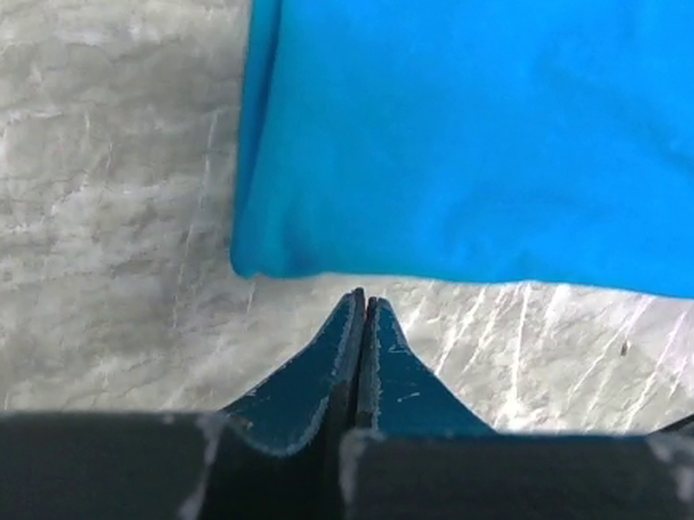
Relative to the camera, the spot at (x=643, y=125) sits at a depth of 21.9 cm.
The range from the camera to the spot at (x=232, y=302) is 19.5 cm.
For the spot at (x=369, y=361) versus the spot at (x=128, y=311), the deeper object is the spot at (x=128, y=311).
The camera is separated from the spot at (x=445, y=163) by 20.0 cm.
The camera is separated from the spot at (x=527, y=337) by 28.3 cm.
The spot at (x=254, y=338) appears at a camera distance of 20.3 cm.
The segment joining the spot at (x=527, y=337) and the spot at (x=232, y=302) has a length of 14.9 cm.
